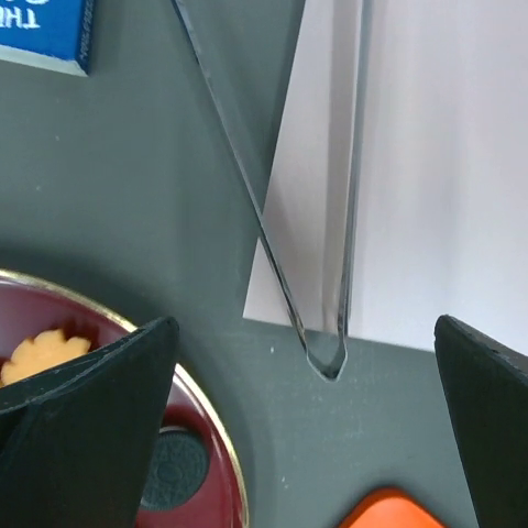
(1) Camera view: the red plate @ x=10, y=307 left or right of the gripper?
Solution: left
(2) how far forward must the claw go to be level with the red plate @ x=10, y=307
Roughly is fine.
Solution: around 45 millimetres
